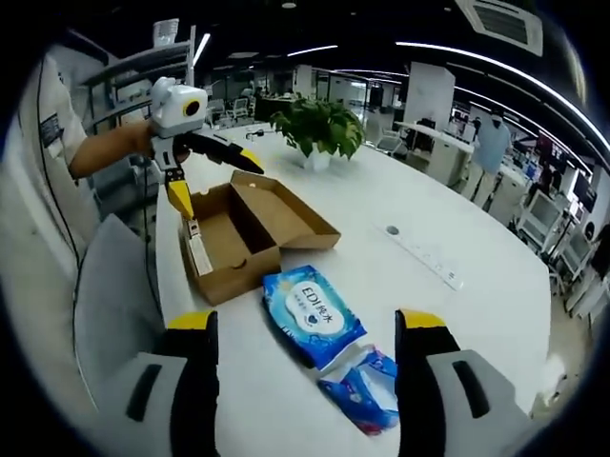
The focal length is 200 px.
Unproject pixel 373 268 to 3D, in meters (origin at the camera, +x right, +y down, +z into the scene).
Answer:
(0.149, 0.097, 0.421)

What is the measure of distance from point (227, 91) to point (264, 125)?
17.008 ft

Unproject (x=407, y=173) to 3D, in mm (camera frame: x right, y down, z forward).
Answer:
(498, -253, 876)

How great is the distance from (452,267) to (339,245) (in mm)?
317

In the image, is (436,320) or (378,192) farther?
(378,192)

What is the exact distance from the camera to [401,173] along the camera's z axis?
87.3 cm

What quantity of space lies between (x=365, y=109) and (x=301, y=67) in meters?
2.52

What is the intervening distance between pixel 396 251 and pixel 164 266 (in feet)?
1.88

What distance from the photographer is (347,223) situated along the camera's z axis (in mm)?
547

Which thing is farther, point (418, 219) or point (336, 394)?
point (418, 219)

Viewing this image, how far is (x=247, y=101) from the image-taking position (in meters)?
4.53

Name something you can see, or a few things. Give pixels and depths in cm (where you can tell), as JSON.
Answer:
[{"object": "potted plant", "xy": [320, 123], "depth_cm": 65.3}, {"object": "smaller blue packet", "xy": [367, 386], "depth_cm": 18.9}, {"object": "brown cardboard shoe box", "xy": [225, 244], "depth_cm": 45.8}, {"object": "grey chair", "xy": [113, 296]}, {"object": "white table", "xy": [457, 201], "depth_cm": 70.6}, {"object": "white power strip", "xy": [429, 257], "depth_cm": 44.7}]

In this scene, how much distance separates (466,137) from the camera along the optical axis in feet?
10.91

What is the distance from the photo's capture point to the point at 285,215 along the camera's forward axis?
1.635ft

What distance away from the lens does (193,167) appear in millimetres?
864

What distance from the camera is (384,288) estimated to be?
379 millimetres

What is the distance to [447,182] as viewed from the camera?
7.906ft

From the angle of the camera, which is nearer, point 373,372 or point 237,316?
point 373,372
